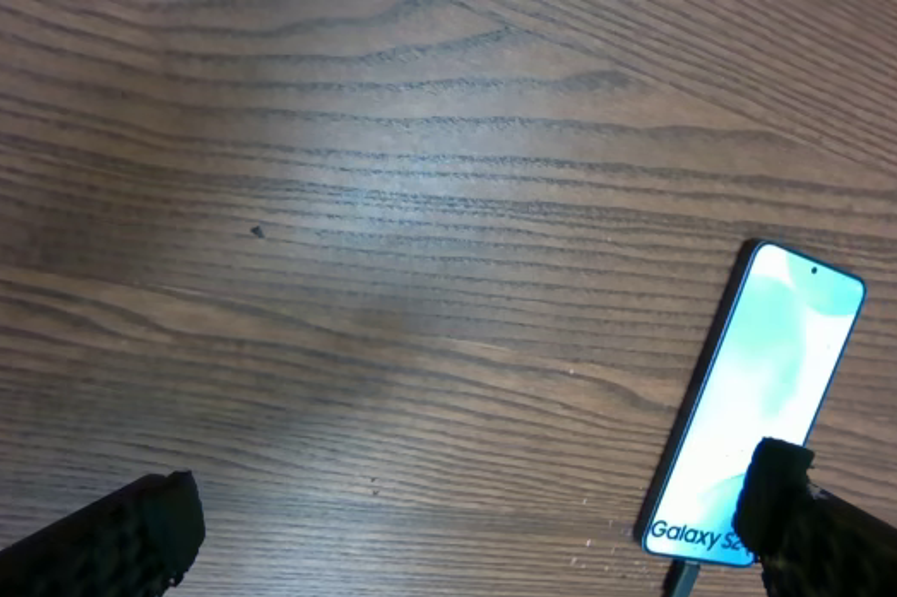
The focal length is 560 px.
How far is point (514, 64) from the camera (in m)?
0.205
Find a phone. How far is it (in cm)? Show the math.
Pixel: (790, 305)
Edge pixels: (689, 559), (810, 257)
Size in the image = sqrt((810 - 689)**2 + (559 - 257)**2) = 325 px
Real size ~ 15.5 cm
Depth = focal length * real size / size in the image = 560 * 15.5 / 325 = 26.7 cm
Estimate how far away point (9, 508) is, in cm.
18.6
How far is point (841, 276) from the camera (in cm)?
26.1
